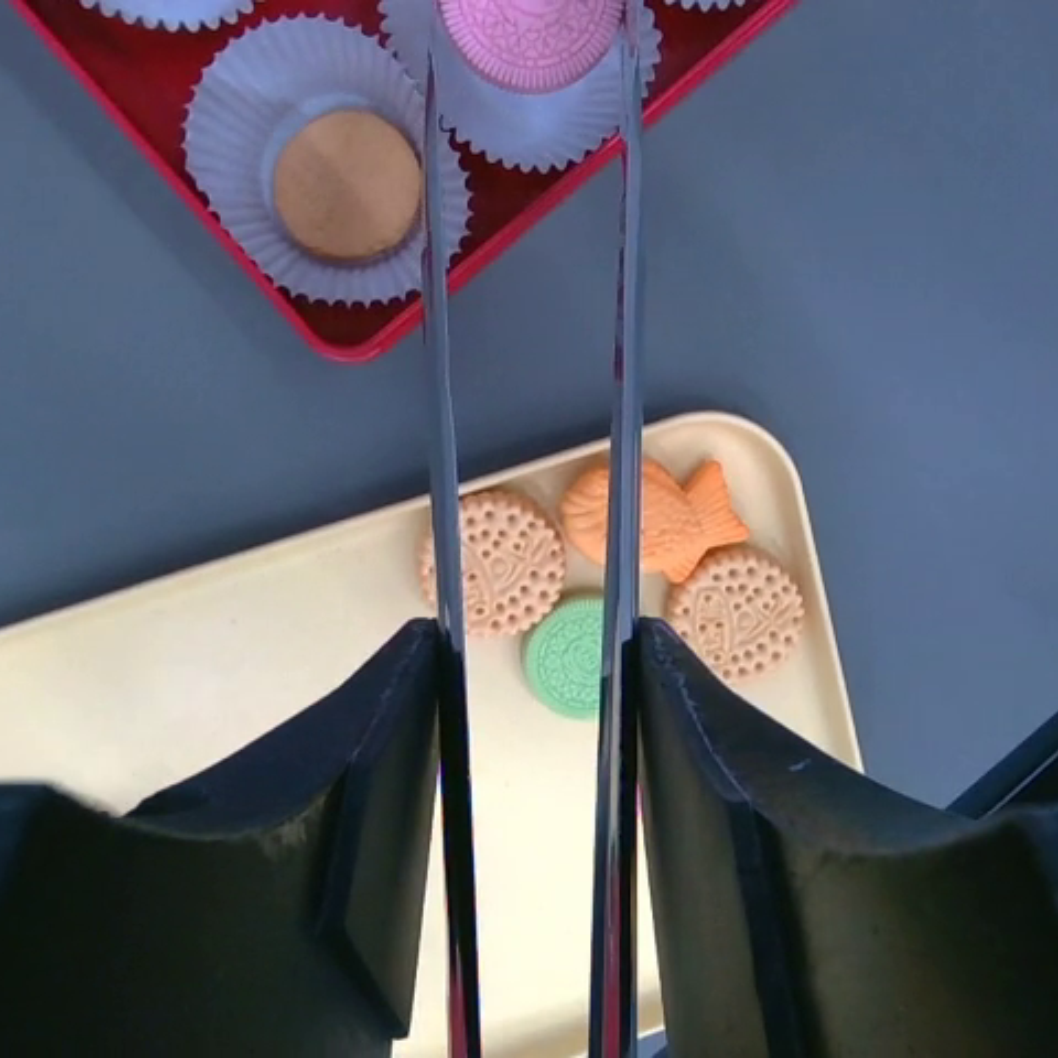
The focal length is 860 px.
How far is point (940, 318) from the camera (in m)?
0.294
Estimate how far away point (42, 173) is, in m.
0.251
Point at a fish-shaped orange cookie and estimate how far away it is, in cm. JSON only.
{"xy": [688, 519], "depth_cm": 28.2}
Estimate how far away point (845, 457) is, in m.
0.301
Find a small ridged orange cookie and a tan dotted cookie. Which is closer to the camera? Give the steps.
Small ridged orange cookie: pixel (347, 181), depth ≈ 25.3 cm
Tan dotted cookie: pixel (512, 549), depth ≈ 28.0 cm
Compare the depths: 25.3 < 28.0
Closer: small ridged orange cookie
